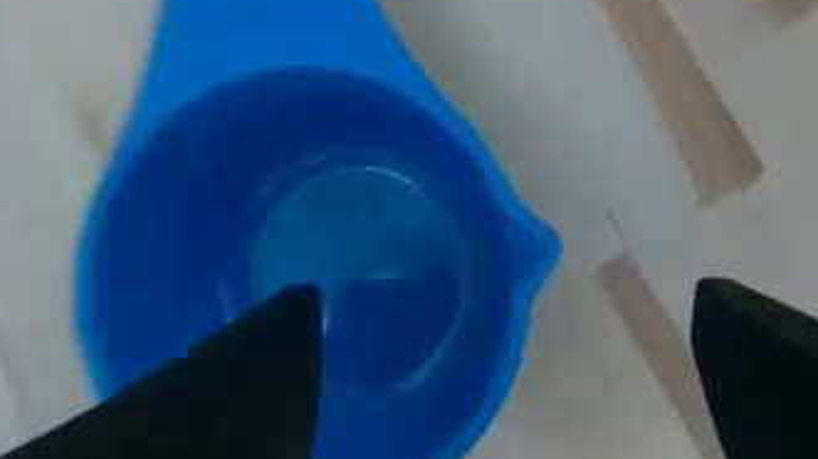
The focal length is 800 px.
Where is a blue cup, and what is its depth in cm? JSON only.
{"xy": [302, 171], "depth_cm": 18.1}
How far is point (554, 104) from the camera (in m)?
0.183
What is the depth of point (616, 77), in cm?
18.1
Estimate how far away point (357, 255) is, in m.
0.181
